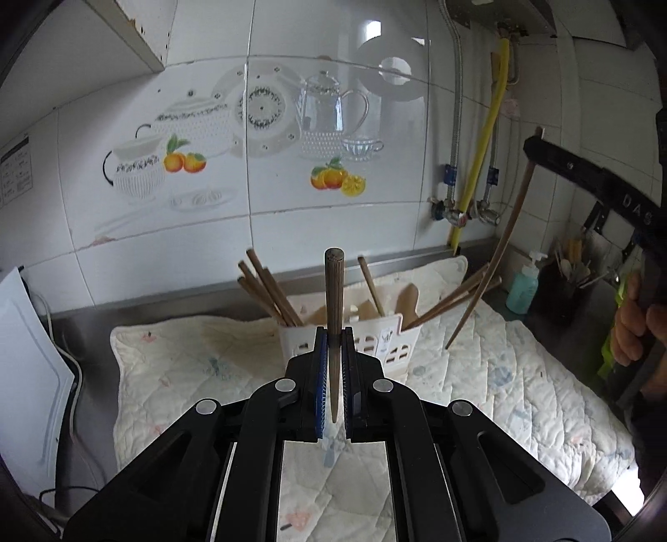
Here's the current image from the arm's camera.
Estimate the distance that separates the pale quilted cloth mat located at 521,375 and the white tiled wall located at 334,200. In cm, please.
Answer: approximately 47 centimeters
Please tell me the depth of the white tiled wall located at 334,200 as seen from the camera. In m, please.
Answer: approximately 0.42 meters
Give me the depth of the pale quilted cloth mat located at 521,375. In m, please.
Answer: approximately 0.35 meters
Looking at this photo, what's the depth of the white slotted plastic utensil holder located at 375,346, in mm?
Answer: approximately 317 millimeters
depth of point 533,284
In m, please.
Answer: approximately 0.49 meters
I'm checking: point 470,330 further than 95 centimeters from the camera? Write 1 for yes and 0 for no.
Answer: 0
